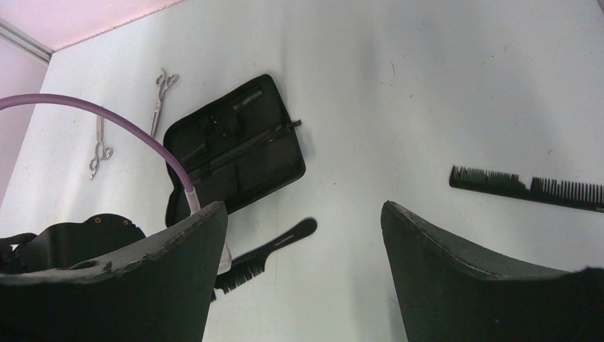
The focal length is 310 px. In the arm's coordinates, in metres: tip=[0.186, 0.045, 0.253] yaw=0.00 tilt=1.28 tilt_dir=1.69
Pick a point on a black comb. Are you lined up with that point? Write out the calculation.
Black comb: at (575, 195)
Going straight down, the gripper lands at: (379, 258)
Error right in the picture ≈ 0.206 m
Error up in the picture ≈ 0.055 m
Picture right, in the arm's axes = (cos(yaw), sin(yaw)) = (cos(0.00), sin(0.00)) = (1.000, 0.000)
Picture up, in the arm's axes = (-sin(yaw), cos(yaw)) = (0.000, 1.000)
Move = error right × picture right + error up × picture up = 0.206 × (1.000, 0.000) + 0.055 × (0.000, 1.000) = (0.206, 0.055) m
Target = tip + move = (0.186, 0.045) + (0.206, 0.055) = (0.392, 0.100) m
Distance to move = √(0.206² + 0.055²) = 0.213 m
Lined up (within 0.02 m)? 0.213 ≥ 0.02, so no
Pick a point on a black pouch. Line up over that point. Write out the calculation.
Black pouch: at (233, 145)
Going straight down, the gripper lands at: (379, 258)
Error right in the picture ≈ -0.208 m
Error up in the picture ≈ 0.177 m
Picture right, in the arm's axes = (cos(yaw), sin(yaw)) = (cos(0.00), sin(0.00)) = (1.000, 0.000)
Picture up, in the arm's axes = (-sin(yaw), cos(yaw)) = (0.000, 1.000)
Move = error right × picture right + error up × picture up = -0.208 × (1.000, 0.000) + 0.177 × (0.000, 1.000) = (-0.208, 0.177) m
Target = tip + move = (0.186, 0.045) + (-0.208, 0.177) = (-0.022, 0.222) m
Distance to move = √((-0.208)² + 0.177²) = 0.273 m
Lined up before the move (within 0.02 m)? 0.273 ≥ 0.02, so no
